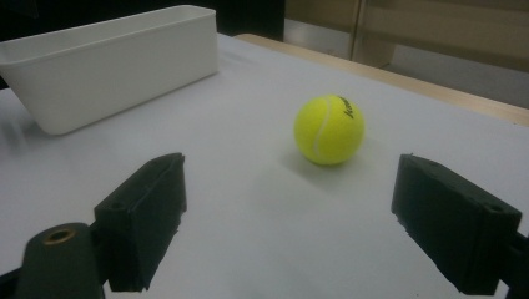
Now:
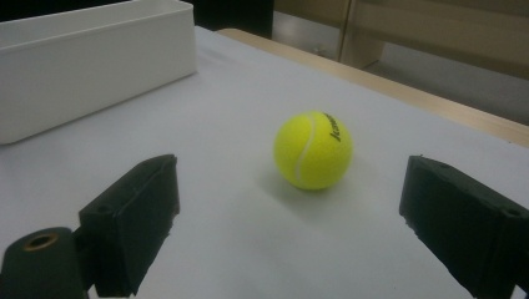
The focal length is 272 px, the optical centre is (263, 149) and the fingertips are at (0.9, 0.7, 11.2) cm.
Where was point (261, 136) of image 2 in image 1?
[280, 123]
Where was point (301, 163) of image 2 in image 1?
[319, 138]
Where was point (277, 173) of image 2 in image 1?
[296, 151]
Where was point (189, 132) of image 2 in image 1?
[213, 122]
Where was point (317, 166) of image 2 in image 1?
[333, 140]
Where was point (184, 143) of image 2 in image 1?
[210, 131]
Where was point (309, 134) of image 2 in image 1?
[325, 113]
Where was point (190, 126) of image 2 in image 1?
[214, 117]
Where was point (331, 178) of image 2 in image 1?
[345, 152]
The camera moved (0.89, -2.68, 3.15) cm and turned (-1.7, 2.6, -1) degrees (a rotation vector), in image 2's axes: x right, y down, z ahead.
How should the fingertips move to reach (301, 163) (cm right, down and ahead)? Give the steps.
Match in image 1: (319, 138)
Lens distortion: small
Corrected for the turn = (319, 138) rotated by (1.7, -2.6, 1) degrees = (307, 131)
Shift in y = 131 - 163 = -32 px
Pixels from centre = 131 - 149 = -18 px
Depth = (focal length * move down - pixels from centre * move ahead) / shift = (272 * (-2.68) - (-18) * 3.15) / (-32) = (-728.96 - (-56.7)) / (-32) = -672.26 / (-32) = 21.0 cm
Right of the camera = (x - centre x) * depth / focal length = (301 - 263) * 21.0 / 272 = 2.9 cm
Down from the camera = (y - centre y) * depth / focal length = (163 - 149) * 21.0 / 272 = 1.1 cm
From the fingertips = (right, down, depth) - fingertips = (2.9, 1.1, 21.0) - (0.9, 0.7, 11.2) = (2.0, 0.4, 9.8) cm
Between the fingers? no
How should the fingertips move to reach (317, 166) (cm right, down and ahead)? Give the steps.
Match in image 1: (333, 140)
Lens distortion: small
Corrected for the turn = (333, 140) rotated by (1.7, -2.6, 1) degrees = (320, 133)
Shift in y = 133 - 166 = -33 px
Pixels from centre = 133 - 149 = -16 px
Depth = (focal length * move down - pixels from centre * move ahead) / shift = (272 * (-2.68) - (-16) * 3.15) / (-33) = (-728.96 - (-50.4)) / (-33) = -678.56 / (-33) = 20.6 cm
Right of the camera = (x - centre x) * depth / focal length = (317 - 263) * 20.6 / 272 = 4.1 cm
Down from the camera = (y - centre y) * depth / focal length = (166 - 149) * 20.6 / 272 = 1.3 cm
From the fingertips = (right, down, depth) - fingertips = (4.1, 1.3, 20.6) - (0.9, 0.7, 11.2) = (3.2, 0.6, 9.4) cm
Between the fingers? no
